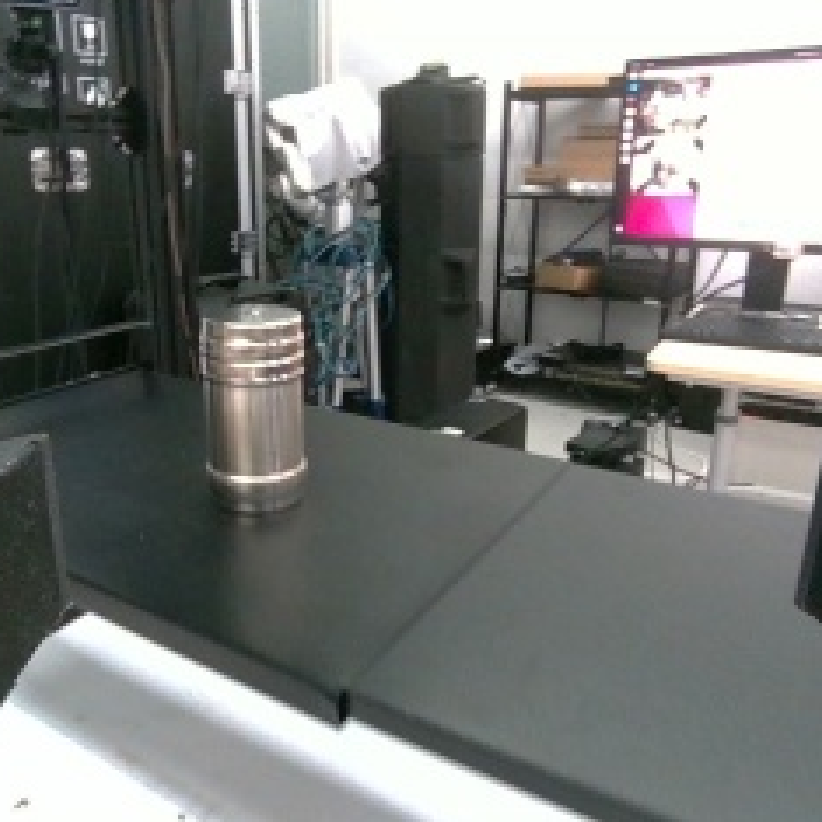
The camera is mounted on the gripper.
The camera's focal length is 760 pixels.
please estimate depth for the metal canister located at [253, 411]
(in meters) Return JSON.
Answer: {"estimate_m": 0.298}
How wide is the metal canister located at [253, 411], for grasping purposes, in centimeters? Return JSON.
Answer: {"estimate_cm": 3.9}
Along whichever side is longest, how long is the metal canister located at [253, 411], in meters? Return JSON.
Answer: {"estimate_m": 0.083}
